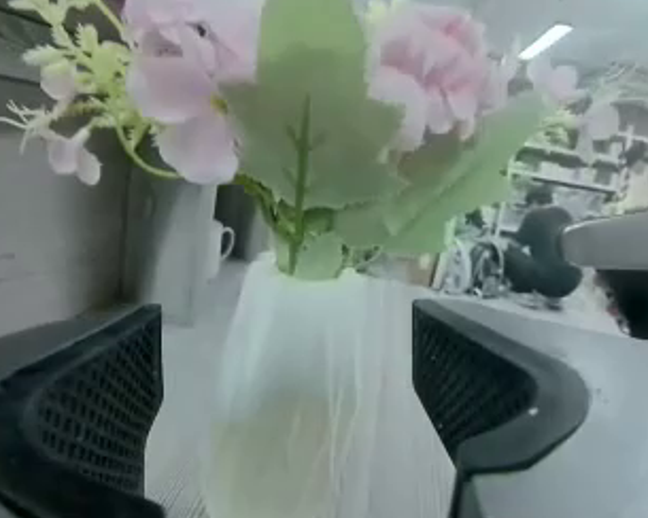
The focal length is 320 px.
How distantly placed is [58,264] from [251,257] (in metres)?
0.38

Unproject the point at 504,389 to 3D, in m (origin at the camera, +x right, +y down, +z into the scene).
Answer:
(0.034, 0.026, 0.060)

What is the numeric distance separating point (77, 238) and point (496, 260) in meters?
2.88

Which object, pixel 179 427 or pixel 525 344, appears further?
pixel 179 427

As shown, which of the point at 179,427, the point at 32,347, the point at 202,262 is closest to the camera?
the point at 32,347

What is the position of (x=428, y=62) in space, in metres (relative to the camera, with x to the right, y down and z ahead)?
(0.027, -0.046, 0.067)

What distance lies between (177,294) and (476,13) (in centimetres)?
380.8

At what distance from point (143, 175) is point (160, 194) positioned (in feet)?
0.12

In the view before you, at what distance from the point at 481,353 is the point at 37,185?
1.205ft

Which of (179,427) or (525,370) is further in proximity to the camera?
(179,427)

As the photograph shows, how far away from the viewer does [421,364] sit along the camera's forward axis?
0.09m

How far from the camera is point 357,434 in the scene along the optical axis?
0.33m

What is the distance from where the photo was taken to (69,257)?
316 mm

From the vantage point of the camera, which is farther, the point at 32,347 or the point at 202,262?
the point at 202,262

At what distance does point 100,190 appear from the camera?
0.33 meters

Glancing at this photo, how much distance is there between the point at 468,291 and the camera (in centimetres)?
277.3

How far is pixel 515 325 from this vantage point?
72mm

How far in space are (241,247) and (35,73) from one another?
1.618 ft

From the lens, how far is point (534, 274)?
7.645 feet

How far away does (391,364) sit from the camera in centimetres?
45.0

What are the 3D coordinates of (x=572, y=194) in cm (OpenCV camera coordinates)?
(273.6, -52.1, 310.3)

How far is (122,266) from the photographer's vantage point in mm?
408

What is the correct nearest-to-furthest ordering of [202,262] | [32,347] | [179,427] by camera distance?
[32,347] → [179,427] → [202,262]
